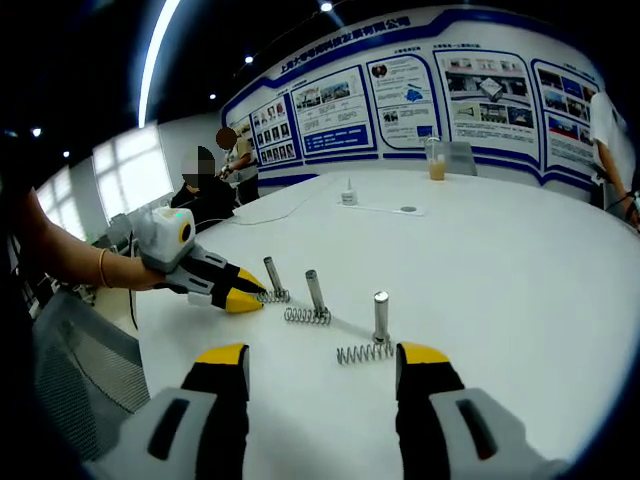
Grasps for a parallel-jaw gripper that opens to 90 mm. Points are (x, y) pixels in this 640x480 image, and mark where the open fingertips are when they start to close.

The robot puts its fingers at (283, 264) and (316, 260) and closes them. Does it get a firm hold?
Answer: No

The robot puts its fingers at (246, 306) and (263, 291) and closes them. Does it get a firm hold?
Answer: No

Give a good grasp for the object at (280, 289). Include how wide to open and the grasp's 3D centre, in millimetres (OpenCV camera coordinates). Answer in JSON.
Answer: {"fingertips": [[262, 274], [286, 283]], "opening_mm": 51, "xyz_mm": [-66, 41, 271]}

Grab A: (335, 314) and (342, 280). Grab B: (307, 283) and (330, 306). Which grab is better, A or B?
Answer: B

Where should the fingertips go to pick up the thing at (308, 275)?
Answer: [[309, 313], [322, 280]]

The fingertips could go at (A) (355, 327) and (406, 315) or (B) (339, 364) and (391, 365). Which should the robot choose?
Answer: A

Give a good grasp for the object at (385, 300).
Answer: [[367, 307], [398, 335]]

